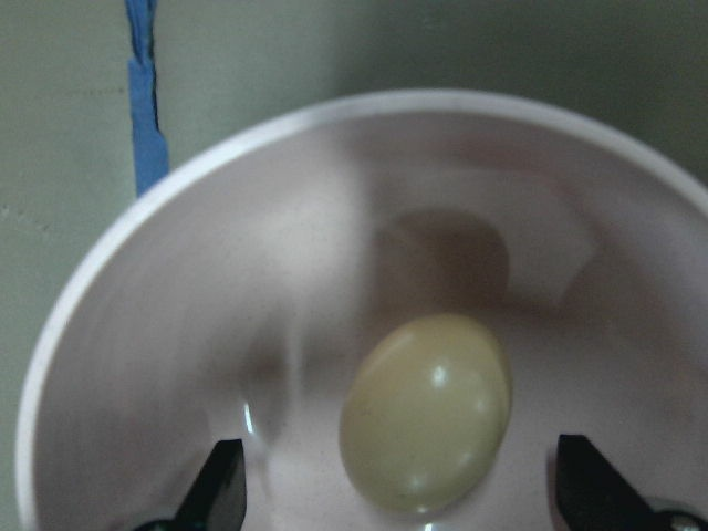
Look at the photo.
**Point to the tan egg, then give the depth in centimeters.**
<426, 409>, 13.4 centimeters

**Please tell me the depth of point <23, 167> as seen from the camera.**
About 14.9 centimeters.

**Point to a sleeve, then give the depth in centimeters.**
No sleeve in view, so I can't say.

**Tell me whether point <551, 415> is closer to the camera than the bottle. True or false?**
I don't see the bottle anywhere in the frame.

